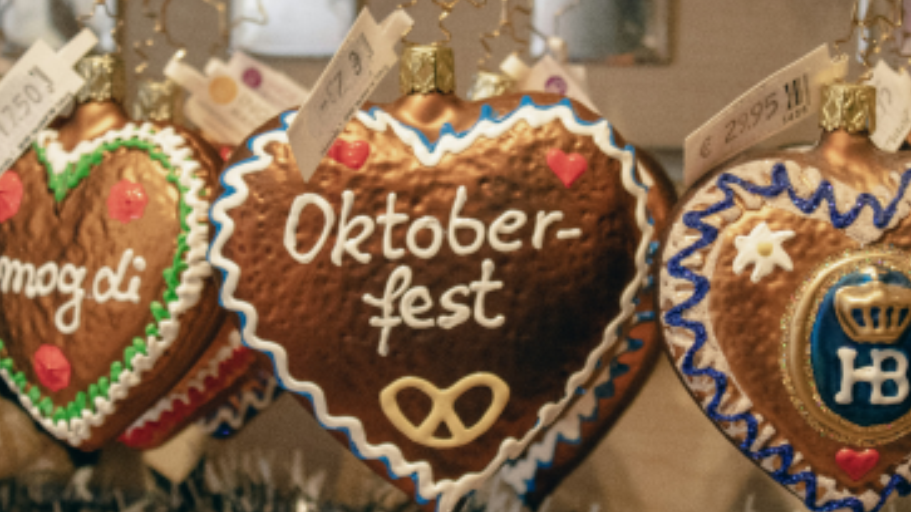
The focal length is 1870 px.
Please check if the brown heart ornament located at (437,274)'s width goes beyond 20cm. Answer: No
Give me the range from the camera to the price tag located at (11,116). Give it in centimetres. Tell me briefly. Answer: Around 43.9cm.
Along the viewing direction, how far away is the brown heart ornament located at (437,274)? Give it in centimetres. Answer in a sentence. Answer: Its depth is about 39.7cm.
